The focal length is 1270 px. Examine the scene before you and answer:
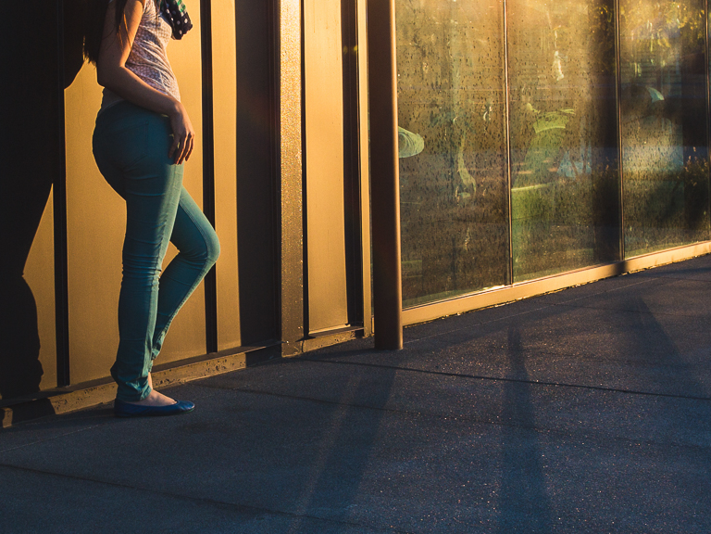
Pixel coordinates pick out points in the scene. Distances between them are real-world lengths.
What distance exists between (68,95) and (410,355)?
211cm

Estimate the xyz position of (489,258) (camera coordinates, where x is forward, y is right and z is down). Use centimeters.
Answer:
(753, 79, -6)

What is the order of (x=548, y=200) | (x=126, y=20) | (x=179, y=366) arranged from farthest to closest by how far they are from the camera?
(x=548, y=200) → (x=179, y=366) → (x=126, y=20)

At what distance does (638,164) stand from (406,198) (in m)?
2.84

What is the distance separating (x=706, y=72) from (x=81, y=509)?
751 cm

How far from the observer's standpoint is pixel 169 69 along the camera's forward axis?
477cm

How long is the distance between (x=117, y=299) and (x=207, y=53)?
1.19m

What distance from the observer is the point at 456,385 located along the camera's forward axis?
5395mm

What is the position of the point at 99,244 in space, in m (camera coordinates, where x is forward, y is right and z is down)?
(5.11, -1.03, -0.09)

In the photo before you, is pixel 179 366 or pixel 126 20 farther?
pixel 179 366

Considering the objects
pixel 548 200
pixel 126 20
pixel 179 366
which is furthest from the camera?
pixel 548 200

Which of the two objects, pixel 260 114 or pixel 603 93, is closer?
pixel 260 114

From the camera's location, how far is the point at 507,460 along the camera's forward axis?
13.9 ft

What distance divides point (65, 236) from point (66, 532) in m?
1.68

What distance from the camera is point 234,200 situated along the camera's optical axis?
5786mm

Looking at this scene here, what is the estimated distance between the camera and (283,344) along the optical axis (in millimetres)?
6085

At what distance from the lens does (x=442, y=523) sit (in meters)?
3.59

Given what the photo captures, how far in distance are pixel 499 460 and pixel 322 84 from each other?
2.61 metres

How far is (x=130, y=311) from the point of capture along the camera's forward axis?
15.6 feet

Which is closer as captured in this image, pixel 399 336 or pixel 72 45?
pixel 72 45

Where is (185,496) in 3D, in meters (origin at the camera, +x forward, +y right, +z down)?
(3.85, -0.51, 0.68)

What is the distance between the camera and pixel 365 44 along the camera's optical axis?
257 inches

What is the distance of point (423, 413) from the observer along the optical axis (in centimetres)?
490
